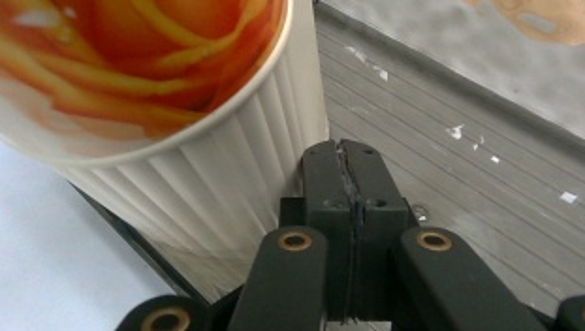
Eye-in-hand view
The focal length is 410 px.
Which one is closer to the lens, the surface at (8, 149) or the surface at (493, 173), in this image?
The surface at (493, 173)
How far does the surface at (70, 284) lie from the point of view of this shot in inches?
Around 6.8 inches
What is the distance between the camera and the surface at (6, 307) in inches?
Around 6.8 inches
I'd like the distance from the camera to the surface at (508, 130). I need it in inches.
Around 7.1 inches
